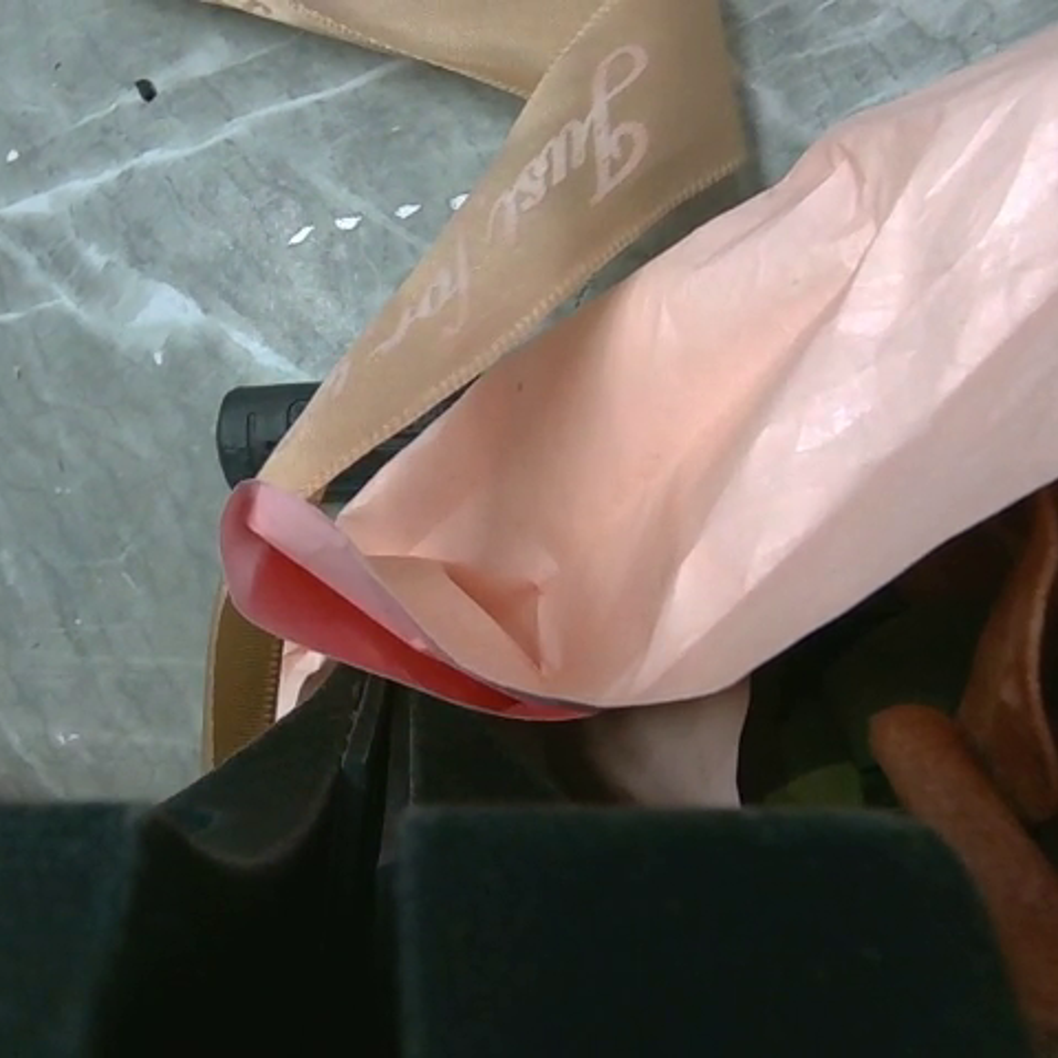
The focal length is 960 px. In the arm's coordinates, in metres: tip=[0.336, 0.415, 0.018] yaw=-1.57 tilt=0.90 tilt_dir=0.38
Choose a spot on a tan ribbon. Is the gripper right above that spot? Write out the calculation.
Tan ribbon: at (622, 142)
Spot straight below the gripper: (417, 638)
Offset right in the image ~ 0.037 m
Offset up in the image ~ 0.068 m
Image right, in the arm's axes = (cos(yaw), sin(yaw)) = (cos(-1.57), sin(-1.57)) = (0.001, -1.000)
Image up, in the arm's axes = (-sin(yaw), cos(yaw)) = (1.000, 0.001)
Move = offset right * image right + offset up * image up = 0.037 * (0.001, -1.000) + 0.068 * (1.000, 0.001) = (0.068, -0.037) m
Target = tip + move = (0.336, 0.415) + (0.068, -0.037) = (0.404, 0.378) m
Length of the move = sqrt(0.068**2 + (-0.037)**2) = 0.077 m
Lined up (within 0.02 m)? 0.077 >= 0.02, so no
